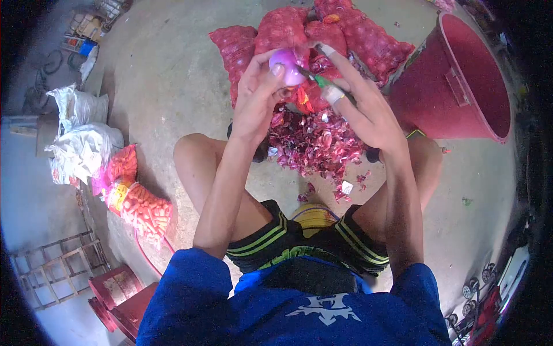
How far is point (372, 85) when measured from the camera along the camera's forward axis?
18.9cm

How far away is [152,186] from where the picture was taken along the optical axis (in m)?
1.002

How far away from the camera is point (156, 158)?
94.7 cm

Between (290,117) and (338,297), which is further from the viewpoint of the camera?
(290,117)

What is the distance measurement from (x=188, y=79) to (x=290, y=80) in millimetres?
950

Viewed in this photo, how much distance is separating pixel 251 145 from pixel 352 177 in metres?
0.624

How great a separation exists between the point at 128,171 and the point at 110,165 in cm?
15.7

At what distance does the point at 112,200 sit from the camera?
732 mm

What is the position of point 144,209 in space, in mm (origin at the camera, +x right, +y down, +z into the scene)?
(-720, 206, 821)

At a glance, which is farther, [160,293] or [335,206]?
[335,206]

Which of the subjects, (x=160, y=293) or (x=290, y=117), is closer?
(x=160, y=293)

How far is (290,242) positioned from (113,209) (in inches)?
42.44

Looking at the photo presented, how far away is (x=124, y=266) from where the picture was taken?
119.0 cm

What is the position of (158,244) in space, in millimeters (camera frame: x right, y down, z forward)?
(-685, 435, 869)

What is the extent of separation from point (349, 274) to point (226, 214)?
300mm

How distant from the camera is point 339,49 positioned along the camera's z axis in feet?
2.109

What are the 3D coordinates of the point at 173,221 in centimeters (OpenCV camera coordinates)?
(-60.4, 29.7, 97.1)

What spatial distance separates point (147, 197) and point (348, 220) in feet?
3.370

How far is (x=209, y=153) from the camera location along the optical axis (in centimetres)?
33.0

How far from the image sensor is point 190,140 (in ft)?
1.120

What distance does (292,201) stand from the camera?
2.694 feet
